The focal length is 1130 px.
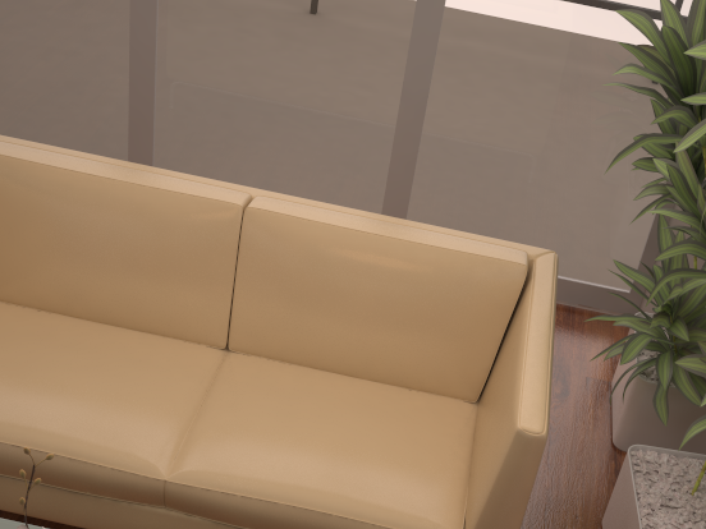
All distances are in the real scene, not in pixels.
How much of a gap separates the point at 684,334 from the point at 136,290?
159cm

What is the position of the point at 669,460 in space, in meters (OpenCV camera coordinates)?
(0.95, 0.59, 3.33)

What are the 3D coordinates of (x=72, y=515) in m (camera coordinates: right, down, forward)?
(-0.74, 0.66, 2.94)

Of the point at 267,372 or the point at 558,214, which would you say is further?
the point at 558,214

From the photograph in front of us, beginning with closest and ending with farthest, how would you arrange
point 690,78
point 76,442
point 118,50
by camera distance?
point 76,442
point 690,78
point 118,50

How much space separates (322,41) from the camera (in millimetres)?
4146

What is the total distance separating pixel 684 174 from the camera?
105 inches

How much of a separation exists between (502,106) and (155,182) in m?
1.48

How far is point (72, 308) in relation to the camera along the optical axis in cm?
332

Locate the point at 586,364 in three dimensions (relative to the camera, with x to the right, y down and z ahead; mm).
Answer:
(873, 375, 4182)

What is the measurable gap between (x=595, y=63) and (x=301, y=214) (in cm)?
142

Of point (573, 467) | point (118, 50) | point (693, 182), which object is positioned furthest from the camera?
point (118, 50)

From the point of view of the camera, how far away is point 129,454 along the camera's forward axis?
9.38 feet

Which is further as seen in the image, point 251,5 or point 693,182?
point 251,5

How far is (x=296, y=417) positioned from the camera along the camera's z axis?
3058 mm

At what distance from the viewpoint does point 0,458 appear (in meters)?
2.87

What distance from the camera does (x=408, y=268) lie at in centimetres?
311

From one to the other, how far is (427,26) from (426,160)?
1.69ft

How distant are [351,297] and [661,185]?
1.16m

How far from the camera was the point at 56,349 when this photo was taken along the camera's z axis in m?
3.18

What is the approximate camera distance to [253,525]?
284cm

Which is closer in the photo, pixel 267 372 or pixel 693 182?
pixel 693 182

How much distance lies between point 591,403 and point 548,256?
0.97 m
